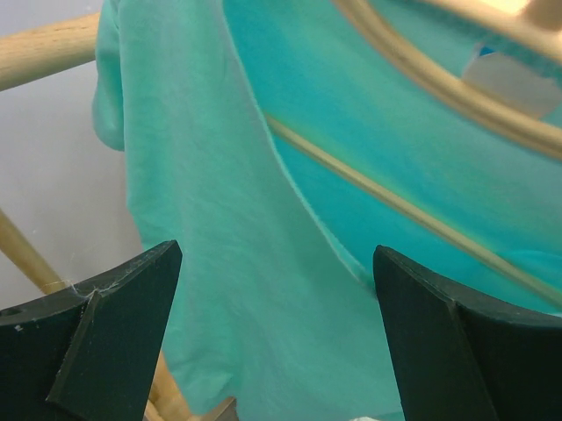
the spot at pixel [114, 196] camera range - 61.3cm
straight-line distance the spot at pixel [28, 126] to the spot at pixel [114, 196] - 17.4cm
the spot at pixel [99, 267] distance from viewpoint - 67.8cm
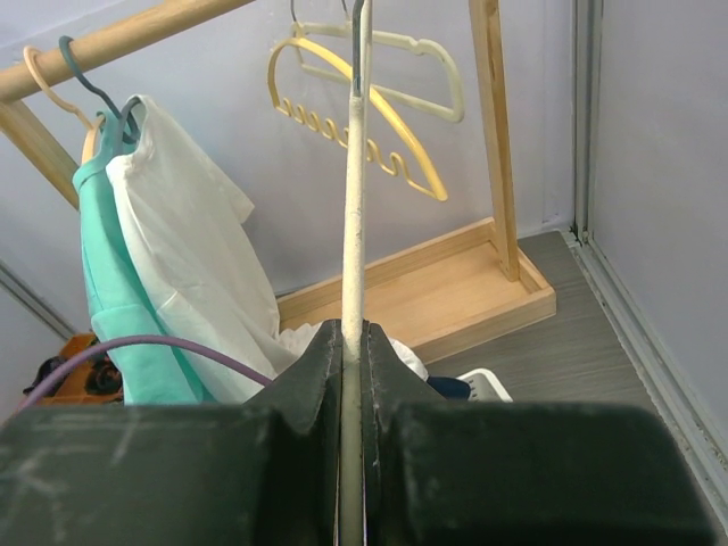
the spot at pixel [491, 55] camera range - 51.5cm
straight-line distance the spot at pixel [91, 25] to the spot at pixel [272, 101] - 28.3cm
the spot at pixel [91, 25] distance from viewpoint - 66.5cm
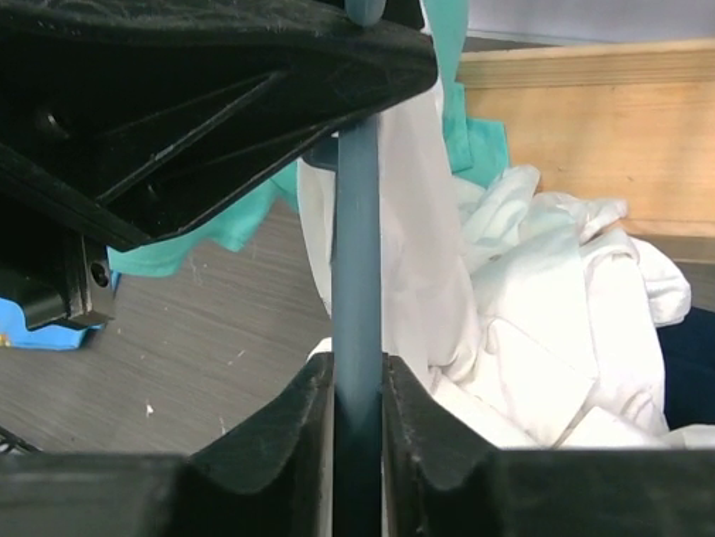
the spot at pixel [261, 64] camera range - 11.0cm
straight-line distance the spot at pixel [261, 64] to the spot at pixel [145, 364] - 63.5cm
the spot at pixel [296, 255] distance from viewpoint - 68.0cm
